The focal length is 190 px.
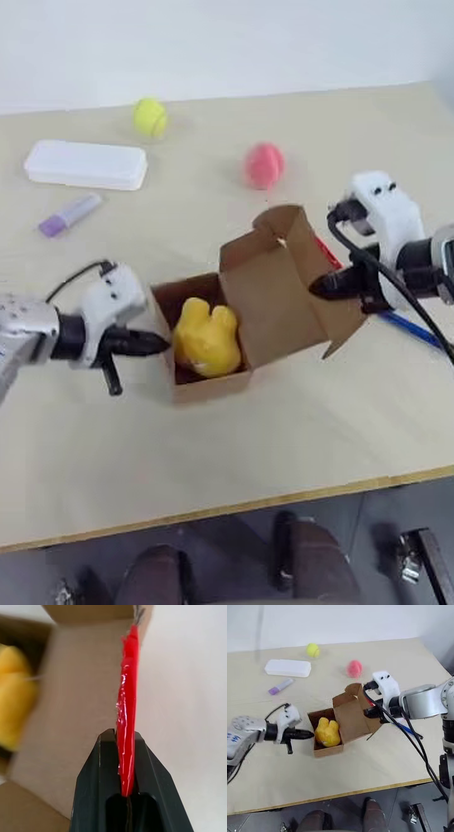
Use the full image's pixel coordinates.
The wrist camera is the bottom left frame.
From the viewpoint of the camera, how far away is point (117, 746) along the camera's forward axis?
0.217 ft

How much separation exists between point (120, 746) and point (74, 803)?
23 millimetres

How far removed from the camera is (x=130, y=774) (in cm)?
6.0

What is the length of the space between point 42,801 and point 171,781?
0.12m

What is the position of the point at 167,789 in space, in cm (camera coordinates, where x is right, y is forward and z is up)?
(1.7, 5.9, -2.2)

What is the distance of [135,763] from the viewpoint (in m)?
0.06

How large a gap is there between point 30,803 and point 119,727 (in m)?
0.12

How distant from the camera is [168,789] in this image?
0.194 ft

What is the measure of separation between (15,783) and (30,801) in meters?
0.03

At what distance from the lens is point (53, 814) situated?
0.14 metres

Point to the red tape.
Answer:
(126, 690)

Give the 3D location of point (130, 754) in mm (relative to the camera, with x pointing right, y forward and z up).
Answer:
(6, 63, -12)

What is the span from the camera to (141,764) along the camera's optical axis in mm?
64

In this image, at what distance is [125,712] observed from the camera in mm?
64

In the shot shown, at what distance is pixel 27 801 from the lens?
0.480ft
